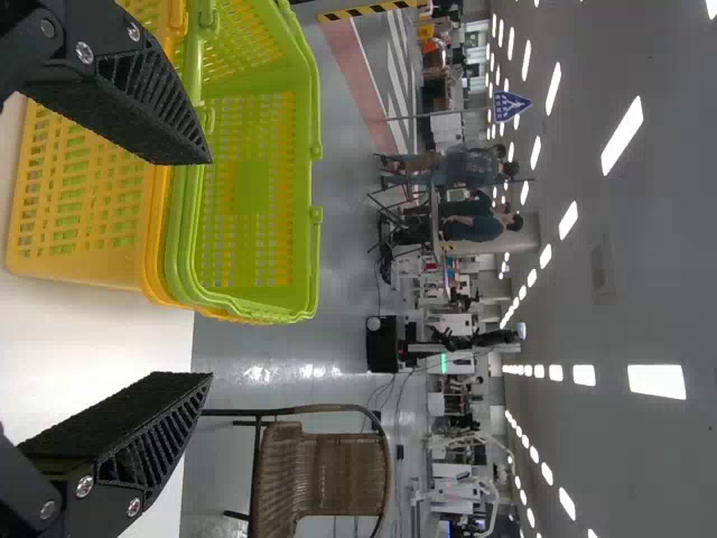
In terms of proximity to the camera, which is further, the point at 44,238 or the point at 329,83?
the point at 329,83

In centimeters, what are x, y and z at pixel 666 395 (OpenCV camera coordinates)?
(258.1, 110.1, 373.0)

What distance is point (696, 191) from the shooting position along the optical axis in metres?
3.23

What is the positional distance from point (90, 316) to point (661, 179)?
4.37 meters

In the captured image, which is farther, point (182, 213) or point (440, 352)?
point (440, 352)

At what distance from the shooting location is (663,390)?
148.53 inches

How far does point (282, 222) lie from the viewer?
554mm

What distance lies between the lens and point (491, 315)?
338.12 inches

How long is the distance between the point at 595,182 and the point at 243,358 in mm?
4658

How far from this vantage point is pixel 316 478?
177.0 centimetres

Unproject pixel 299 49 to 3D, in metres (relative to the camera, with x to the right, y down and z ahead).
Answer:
(-0.081, -0.277, 0.559)

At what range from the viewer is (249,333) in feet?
7.33

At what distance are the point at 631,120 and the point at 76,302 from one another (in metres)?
4.91

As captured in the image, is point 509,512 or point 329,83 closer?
point 329,83

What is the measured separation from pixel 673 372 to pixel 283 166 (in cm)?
414.5

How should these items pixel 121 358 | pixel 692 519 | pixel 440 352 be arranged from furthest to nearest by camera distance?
1. pixel 440 352
2. pixel 692 519
3. pixel 121 358

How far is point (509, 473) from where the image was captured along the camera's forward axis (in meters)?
8.25

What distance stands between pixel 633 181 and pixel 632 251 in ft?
2.24

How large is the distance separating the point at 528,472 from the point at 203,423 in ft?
25.12

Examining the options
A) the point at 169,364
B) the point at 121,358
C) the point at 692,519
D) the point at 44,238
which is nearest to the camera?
the point at 44,238

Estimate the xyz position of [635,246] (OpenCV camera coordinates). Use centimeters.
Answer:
(262.6, -19.8, 422.6)

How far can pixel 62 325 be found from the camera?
0.45 m

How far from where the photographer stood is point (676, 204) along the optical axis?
349.6 cm
